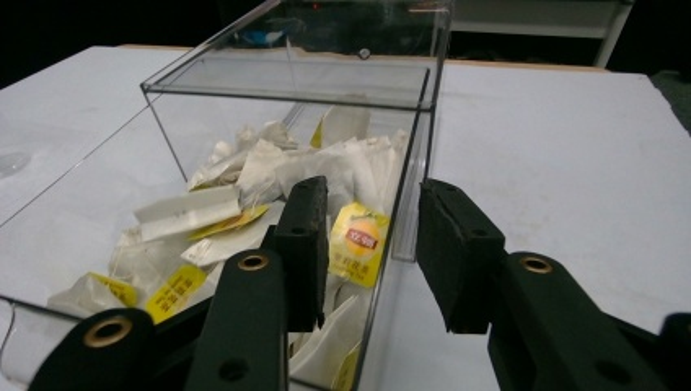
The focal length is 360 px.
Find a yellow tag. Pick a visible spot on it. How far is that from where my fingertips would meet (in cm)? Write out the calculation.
Where the fingertips would meet: pixel (372, 215), depth ≈ 11.2 cm
Yellow tag: pixel (360, 227), depth ≈ 16.1 cm
Forward = object depth - fingertip depth = 16.1 - 11.2 = 4.9 cm
Right of the fingertips ≈ -0.2 cm
Down from the fingertips ≈ 0.8 cm
Distance = √(forward² + right² + down²) = √(4.9² + (-0.2)² + 0.8²) = 5.0 cm
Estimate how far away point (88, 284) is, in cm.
15.0
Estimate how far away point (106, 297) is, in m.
0.151
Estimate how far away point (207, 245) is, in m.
0.139
